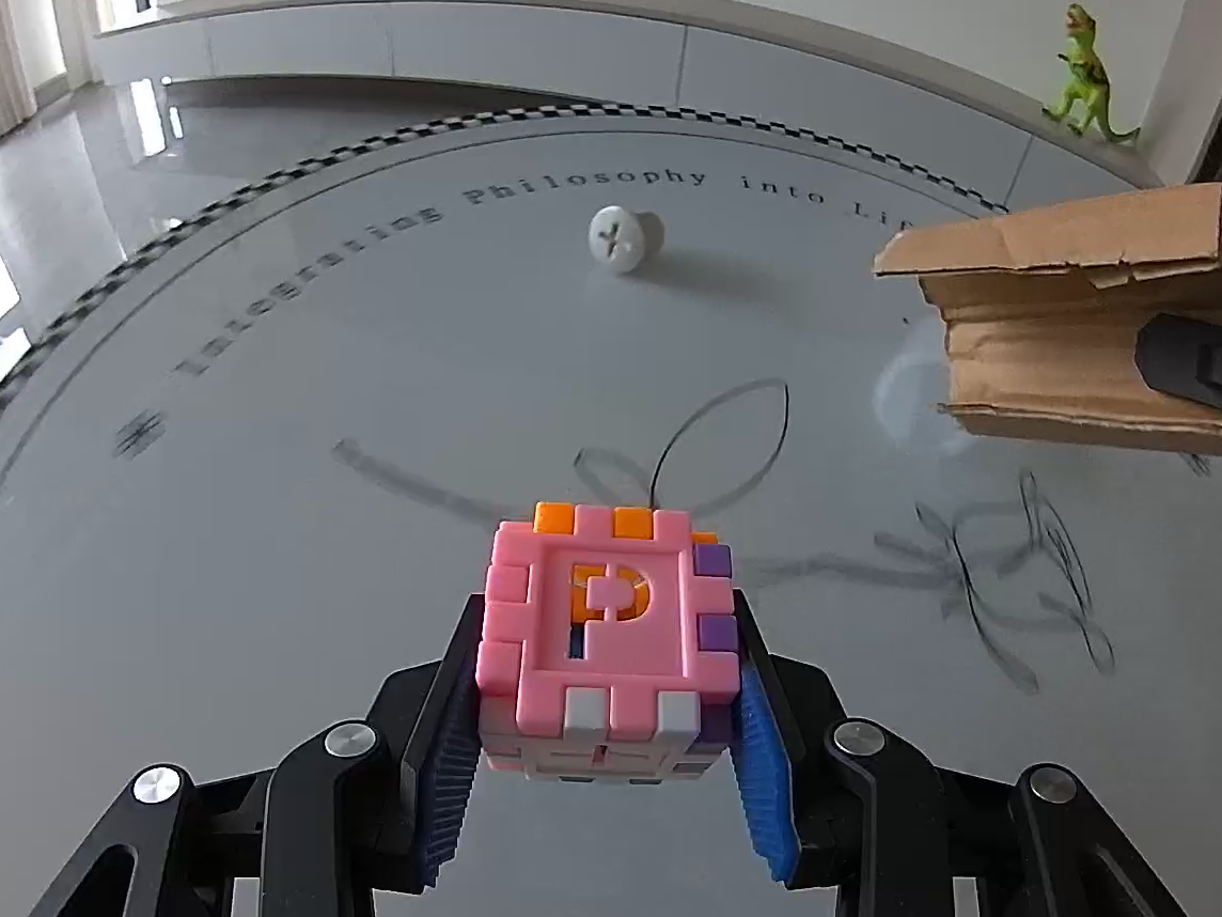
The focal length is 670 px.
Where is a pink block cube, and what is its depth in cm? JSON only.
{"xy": [606, 632], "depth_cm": 8.9}
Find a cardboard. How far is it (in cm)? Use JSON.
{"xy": [1084, 324], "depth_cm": 12.3}
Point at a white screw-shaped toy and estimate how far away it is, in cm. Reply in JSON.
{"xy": [621, 241], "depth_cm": 30.1}
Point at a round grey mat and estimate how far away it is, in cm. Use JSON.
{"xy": [177, 643], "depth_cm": 17.5}
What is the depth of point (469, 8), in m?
1.083
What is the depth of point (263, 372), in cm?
25.4
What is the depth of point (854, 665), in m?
0.193
